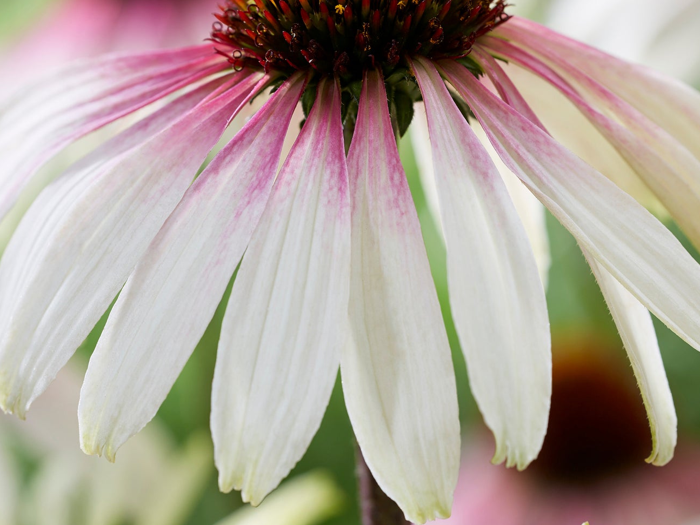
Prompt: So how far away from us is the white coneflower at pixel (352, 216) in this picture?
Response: approximately 17.1 centimeters

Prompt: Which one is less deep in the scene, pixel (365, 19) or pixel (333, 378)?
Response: pixel (333, 378)

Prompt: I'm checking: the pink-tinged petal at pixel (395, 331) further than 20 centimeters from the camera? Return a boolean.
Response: false

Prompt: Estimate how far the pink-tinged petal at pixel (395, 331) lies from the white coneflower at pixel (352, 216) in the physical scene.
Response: approximately 1.4 centimeters

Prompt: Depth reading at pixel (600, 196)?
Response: approximately 17.0 centimeters

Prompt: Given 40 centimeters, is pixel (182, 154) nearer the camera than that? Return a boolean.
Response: true

